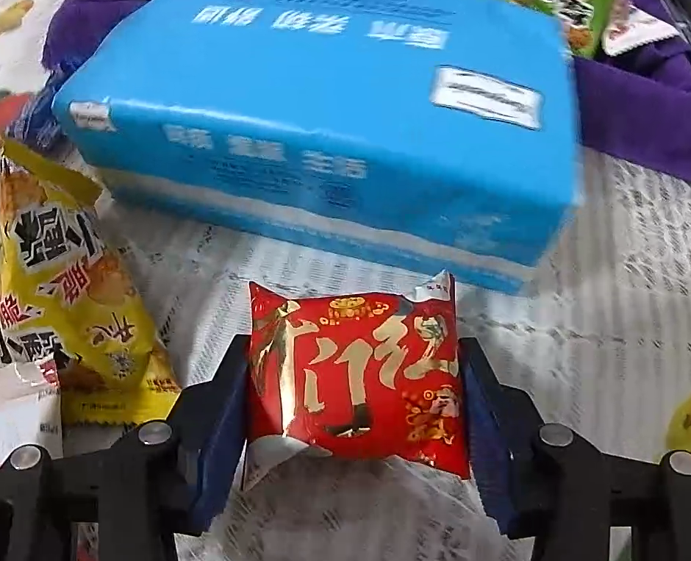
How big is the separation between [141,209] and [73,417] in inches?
3.22

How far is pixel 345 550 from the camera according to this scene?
0.10 meters

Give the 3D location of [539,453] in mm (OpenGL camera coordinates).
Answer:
(35, -32, -73)

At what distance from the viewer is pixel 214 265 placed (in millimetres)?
147

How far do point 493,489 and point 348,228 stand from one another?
7.9 cm

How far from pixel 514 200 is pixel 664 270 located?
0.09 m

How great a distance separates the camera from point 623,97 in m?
0.14

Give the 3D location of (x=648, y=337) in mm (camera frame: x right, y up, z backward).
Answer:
(101, -22, -127)

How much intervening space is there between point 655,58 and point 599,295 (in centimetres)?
12.5

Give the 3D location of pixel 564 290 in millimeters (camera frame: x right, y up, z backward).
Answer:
(72, -5, -137)

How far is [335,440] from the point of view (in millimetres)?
94

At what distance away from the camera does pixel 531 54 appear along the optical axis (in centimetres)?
10.7

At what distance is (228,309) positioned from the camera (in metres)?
0.14

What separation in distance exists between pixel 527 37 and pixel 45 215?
0.14 meters

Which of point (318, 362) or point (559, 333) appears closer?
point (318, 362)

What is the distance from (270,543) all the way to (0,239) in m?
0.11

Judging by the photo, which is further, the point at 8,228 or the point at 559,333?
the point at 559,333

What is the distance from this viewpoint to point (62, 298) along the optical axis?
0.10 meters

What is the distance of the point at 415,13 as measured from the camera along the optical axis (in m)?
0.12

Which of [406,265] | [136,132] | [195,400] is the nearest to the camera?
[195,400]

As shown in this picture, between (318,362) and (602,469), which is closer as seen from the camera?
(602,469)

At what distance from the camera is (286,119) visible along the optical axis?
10.0 cm

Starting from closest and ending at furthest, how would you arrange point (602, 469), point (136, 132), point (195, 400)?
point (602, 469) → point (195, 400) → point (136, 132)
